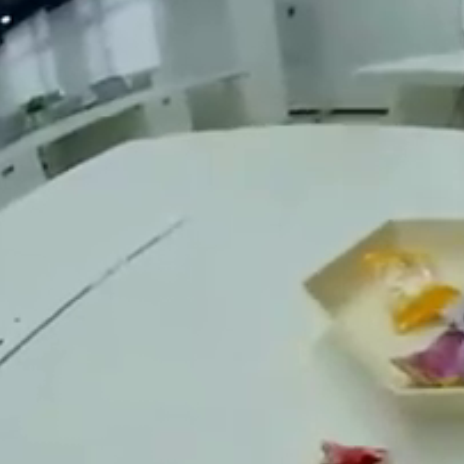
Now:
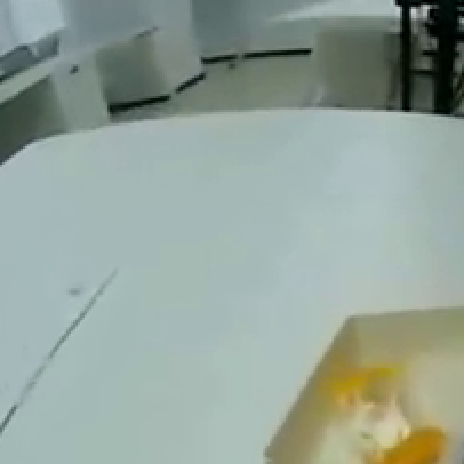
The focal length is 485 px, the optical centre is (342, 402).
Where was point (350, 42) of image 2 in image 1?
[426, 93]
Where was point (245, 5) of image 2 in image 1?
[332, 59]
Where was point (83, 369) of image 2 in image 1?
[155, 265]
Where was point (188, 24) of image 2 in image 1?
[276, 71]
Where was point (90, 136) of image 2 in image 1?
[172, 139]
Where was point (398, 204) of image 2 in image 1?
[448, 180]
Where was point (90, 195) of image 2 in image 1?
[179, 170]
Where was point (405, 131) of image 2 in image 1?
[461, 140]
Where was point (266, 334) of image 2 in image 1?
[320, 245]
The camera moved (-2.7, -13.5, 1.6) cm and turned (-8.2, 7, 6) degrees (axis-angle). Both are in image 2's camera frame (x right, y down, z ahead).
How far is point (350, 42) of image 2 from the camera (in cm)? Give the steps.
Same point in image 1: (426, 93)
Lens distortion: too large to triangulate
Depth by eye ≈ 165.8 cm
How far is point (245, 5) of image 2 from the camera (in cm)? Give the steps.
Same point in image 1: (332, 59)
Lens distortion: too large to triangulate
Depth by eye ≈ 324.1 cm
